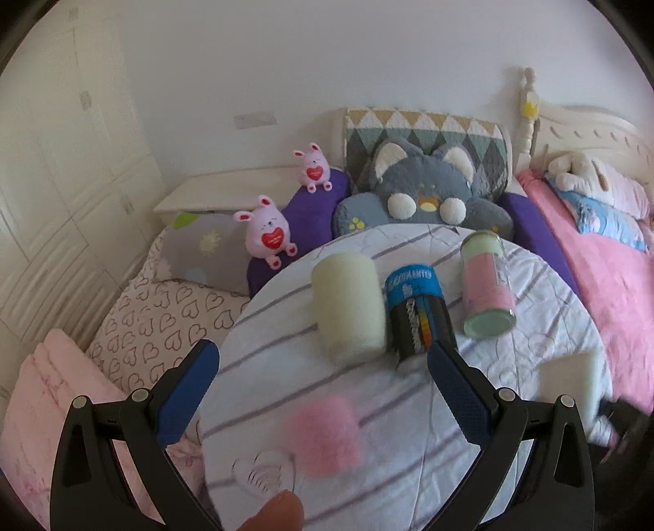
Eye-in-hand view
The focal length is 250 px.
<question>Looking at this photo, what's the depth of the spot at 517,234? In m, please. Roughly is fine.</question>
<answer>Maybe 0.62 m.</answer>
<question>At what distance from the camera does the spot at 189,250 appear? In m, please. Roughly is fine.</question>
<answer>It's about 0.99 m away.</answer>
<question>What distance separates the spot at 314,123 from the camera? In m, please. Roughly is fine.</question>
<answer>Looks like 1.07 m.</answer>
<question>What depth does the camera see the spot at 154,253 at? In m, please. Roughly is fine.</question>
<answer>Estimated at 1.18 m.</answer>
<question>Do you think the spot at 208,457 or the spot at 165,115 is closer to the camera?</question>
<answer>The nearer one is the spot at 208,457.</answer>
